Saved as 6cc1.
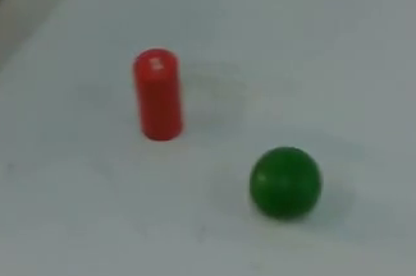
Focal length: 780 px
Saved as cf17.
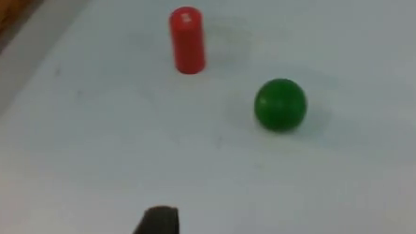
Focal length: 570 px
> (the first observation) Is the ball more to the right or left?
right
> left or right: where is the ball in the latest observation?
right
